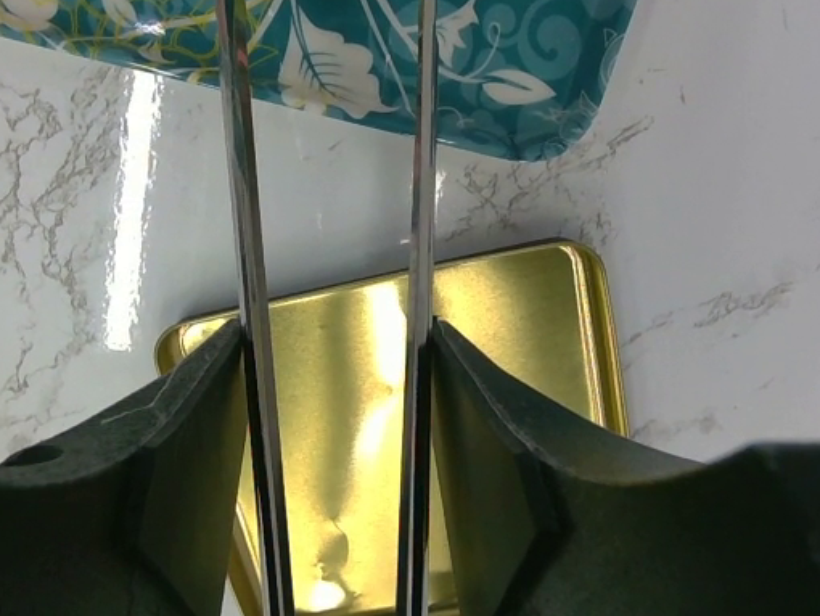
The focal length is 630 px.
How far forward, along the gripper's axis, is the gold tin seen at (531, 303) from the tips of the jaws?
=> The gold tin seen at (531, 303) is 6.3 cm ahead.
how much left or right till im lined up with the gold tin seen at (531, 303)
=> 7.6 cm to the right, roughly.
